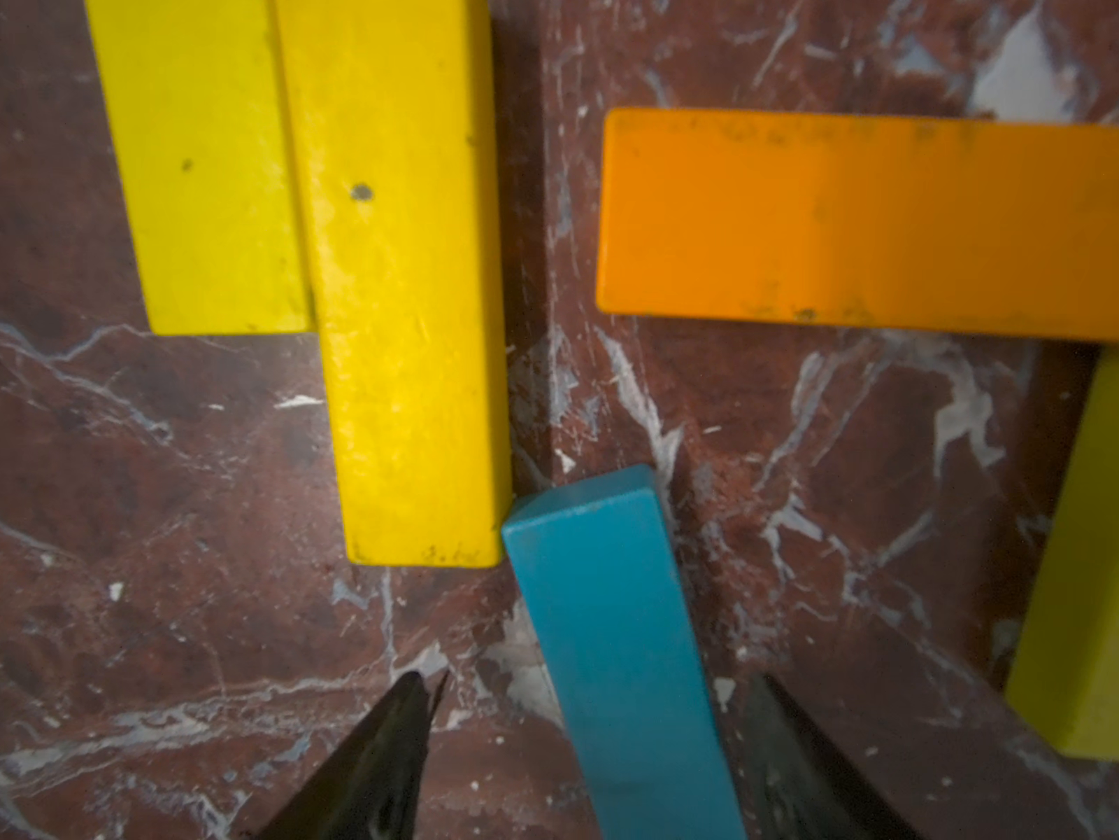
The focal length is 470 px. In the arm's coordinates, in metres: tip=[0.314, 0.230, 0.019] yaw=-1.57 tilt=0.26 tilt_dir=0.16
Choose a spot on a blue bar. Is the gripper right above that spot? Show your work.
Blue bar: pixel (596, 551)
Spot straight below the gripper: (583, 691)
Error right in the image ≈ 0.002 m
Error up in the image ≈ 0.030 m
Image right, in the arm's axes = (cos(yaw), sin(yaw)) = (cos(-1.57), sin(-1.57)) = (0.001, -1.000)
Image up, in the arm's axes = (-sin(yaw), cos(yaw)) = (1.000, 0.001)
Move = error right · image right + error up · image up = 0.002 · (0.001, -1.000) + 0.030 · (1.000, 0.001) = (0.030, -0.002) m
New position = tip + move = (0.314, 0.230) + (0.030, -0.002) = (0.344, 0.228) m
Length of the move = √(0.030² + (-0.002)²) = 0.030 m
Lined up (within 0.02 m)? 0.030 ≥ 0.02, so no
